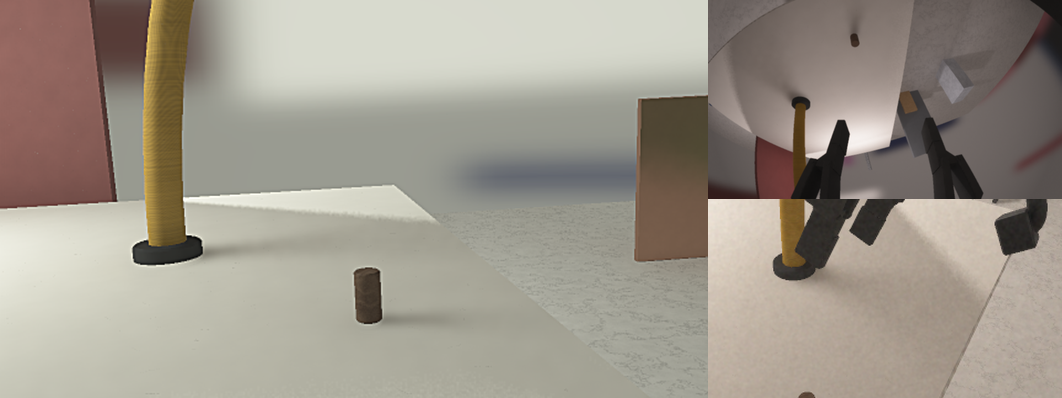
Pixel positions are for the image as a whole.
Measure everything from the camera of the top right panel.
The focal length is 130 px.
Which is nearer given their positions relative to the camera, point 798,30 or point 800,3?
point 800,3

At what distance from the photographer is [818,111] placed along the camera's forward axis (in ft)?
1.950

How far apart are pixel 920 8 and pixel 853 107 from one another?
41.65 inches

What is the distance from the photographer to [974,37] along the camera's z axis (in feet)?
4.551

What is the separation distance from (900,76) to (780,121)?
0.705 m

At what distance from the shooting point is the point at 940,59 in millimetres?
1640

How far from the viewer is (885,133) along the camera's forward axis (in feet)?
3.855

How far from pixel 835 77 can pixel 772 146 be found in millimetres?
1065

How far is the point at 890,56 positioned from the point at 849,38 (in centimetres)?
16.2

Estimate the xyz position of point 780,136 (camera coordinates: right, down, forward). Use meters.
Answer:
(-0.774, 0.276, 0.699)

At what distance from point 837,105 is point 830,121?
18.2 cm

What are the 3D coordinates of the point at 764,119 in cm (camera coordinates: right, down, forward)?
(-67.9, 11.0, 48.9)

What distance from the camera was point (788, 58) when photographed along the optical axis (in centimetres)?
31.0

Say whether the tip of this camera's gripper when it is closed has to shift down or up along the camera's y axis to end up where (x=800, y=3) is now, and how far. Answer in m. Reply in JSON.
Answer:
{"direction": "up", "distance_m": 0.262}

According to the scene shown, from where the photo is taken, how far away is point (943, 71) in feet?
5.565

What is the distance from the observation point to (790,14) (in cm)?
20.9

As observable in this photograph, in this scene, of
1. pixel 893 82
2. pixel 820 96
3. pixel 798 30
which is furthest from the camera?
pixel 893 82

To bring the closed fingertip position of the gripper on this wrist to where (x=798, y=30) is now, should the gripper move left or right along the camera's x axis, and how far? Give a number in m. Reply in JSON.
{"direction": "left", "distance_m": 0.234}

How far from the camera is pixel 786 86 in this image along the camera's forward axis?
39.4cm

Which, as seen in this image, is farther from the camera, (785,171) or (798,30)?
(785,171)

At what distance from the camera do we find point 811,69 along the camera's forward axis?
379 mm

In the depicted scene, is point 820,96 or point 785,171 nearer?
point 820,96

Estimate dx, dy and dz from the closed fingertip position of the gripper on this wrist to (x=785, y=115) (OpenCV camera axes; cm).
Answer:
(-52.3, 5.2, 39.0)

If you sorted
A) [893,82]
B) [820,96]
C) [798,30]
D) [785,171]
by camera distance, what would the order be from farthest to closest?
[785,171], [893,82], [820,96], [798,30]

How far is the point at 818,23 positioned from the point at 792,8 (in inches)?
3.50

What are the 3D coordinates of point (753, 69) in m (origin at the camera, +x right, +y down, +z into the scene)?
(-0.455, -0.103, 0.272)

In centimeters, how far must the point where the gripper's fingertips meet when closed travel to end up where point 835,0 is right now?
31.1
